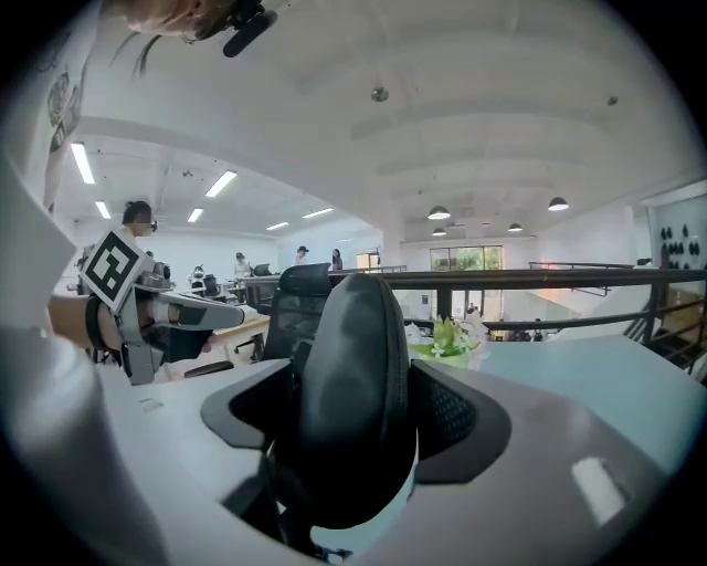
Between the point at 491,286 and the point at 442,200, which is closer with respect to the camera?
the point at 491,286

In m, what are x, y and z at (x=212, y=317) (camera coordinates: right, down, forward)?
(-0.158, 0.045, 0.155)

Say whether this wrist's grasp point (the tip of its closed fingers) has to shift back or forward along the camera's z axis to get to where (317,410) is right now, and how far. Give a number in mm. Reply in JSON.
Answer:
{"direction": "back", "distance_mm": 27}

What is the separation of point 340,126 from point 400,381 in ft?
11.700

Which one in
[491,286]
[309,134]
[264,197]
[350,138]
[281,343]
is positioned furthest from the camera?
[264,197]

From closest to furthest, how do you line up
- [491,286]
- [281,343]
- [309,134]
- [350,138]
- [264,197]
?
[491,286]
[281,343]
[309,134]
[350,138]
[264,197]

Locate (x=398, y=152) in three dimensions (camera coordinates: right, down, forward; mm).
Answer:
(991, -2678, 2972)

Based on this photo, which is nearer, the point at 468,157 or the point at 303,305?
the point at 303,305

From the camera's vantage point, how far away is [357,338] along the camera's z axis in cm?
9.4

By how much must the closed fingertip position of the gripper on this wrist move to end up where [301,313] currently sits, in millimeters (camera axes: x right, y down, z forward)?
(-256, 130, 730)

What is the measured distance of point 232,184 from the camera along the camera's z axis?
3151 mm

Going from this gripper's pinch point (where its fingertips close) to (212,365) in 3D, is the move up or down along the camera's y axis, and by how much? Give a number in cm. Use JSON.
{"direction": "down", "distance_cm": 37.0}

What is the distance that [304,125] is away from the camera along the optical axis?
173.4 centimetres

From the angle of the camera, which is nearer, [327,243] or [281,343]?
[281,343]

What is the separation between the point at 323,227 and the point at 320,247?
746 mm

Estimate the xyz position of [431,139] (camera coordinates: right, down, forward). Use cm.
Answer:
(156.7, -271.7, 252.5)

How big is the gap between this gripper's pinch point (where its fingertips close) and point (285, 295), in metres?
0.902

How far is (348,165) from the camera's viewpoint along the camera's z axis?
9.134 ft

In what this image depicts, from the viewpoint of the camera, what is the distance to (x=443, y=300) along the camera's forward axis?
0.667 metres

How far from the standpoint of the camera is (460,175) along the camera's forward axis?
130.56 inches

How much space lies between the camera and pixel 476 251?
16.650ft

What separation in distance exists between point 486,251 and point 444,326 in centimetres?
655.4

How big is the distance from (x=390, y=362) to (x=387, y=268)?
17.094ft

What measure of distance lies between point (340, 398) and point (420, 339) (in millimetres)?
354

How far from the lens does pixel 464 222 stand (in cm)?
492.3

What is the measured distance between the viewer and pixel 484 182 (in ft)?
10.979

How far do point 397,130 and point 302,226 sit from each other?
424.2 centimetres
